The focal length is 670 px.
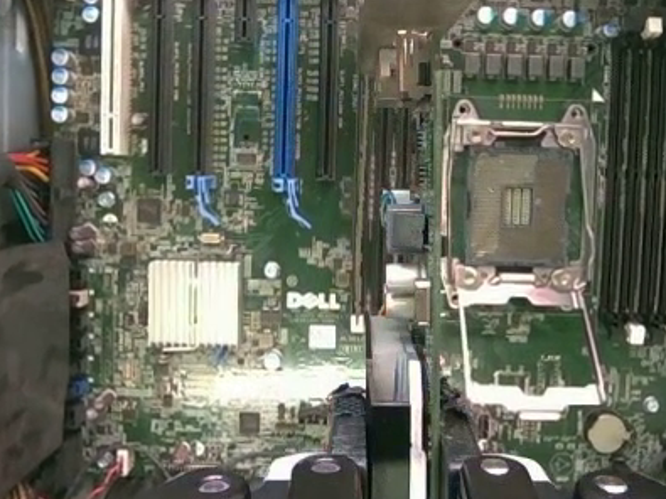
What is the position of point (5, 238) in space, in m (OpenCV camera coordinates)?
(-0.136, -0.005, 0.282)

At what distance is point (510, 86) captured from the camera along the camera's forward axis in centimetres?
31.9

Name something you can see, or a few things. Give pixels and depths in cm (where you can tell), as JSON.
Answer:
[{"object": "open CPU socket", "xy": [510, 203], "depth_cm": 32.4}, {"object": "gpu", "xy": [395, 305]}]

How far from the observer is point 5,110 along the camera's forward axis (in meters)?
0.302

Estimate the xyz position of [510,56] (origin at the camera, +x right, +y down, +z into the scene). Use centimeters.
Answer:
(8.6, -9.4, 31.3)

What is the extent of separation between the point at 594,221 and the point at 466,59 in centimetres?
10.3

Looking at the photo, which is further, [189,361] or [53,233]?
[189,361]

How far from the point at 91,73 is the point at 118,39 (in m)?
0.024

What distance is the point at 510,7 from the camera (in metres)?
0.309

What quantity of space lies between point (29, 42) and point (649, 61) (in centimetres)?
30.1

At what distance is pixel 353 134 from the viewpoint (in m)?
0.323

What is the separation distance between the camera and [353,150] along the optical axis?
0.324 metres

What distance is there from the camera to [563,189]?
323 mm

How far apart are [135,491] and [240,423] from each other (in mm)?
63

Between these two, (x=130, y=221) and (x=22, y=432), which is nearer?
(x=22, y=432)

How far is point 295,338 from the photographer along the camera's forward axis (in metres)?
0.337

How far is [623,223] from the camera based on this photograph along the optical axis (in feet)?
1.063
